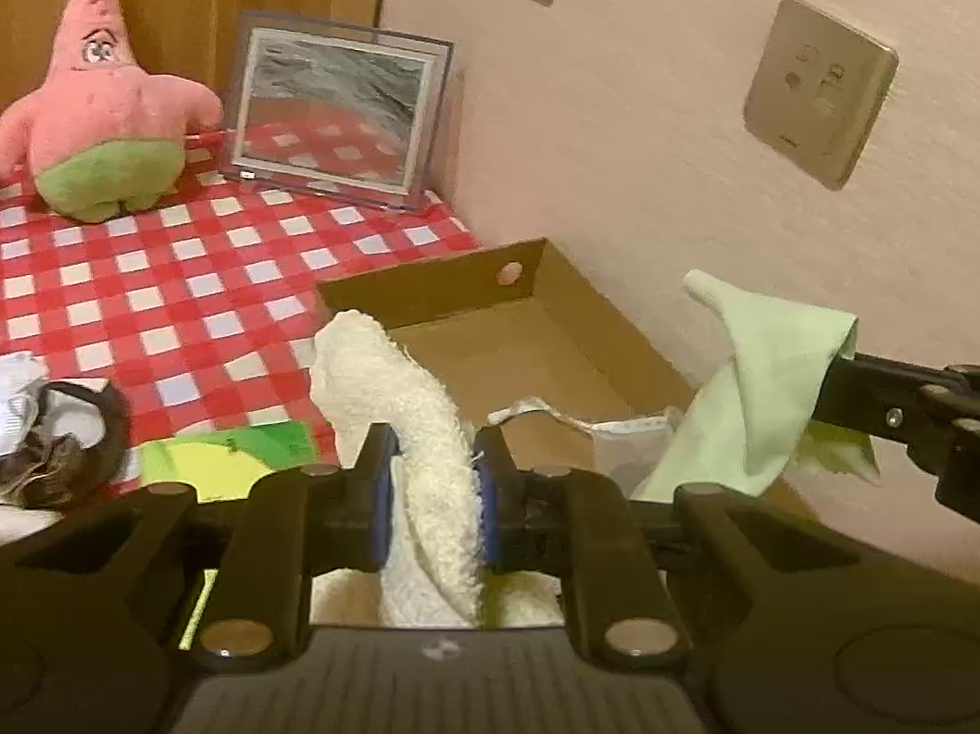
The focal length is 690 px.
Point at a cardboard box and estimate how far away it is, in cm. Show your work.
Location: (506, 323)
Endpoints: (490, 250), (515, 400)
Size in pixels = √((515 - 490)² + (400 - 250)²) = 152 px
Physical size ≈ 12.7 cm
Depth = focal length · physical size / size in pixels = 690 · 12.7 / 152 = 57.7 cm
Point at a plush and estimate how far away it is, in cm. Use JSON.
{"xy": [99, 135], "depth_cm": 55.8}
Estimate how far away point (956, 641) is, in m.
0.05
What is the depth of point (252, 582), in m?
0.07
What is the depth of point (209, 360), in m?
0.50
